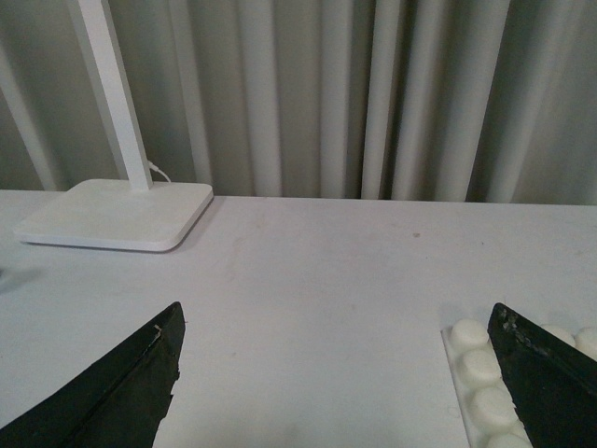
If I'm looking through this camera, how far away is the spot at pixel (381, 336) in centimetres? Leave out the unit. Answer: 31.0
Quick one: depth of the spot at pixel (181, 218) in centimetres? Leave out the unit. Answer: 45.1
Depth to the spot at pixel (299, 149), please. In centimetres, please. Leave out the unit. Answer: 55.9
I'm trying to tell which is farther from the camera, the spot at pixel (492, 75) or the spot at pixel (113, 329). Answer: spot at pixel (492, 75)
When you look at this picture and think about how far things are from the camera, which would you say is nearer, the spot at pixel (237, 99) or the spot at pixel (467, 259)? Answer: spot at pixel (467, 259)
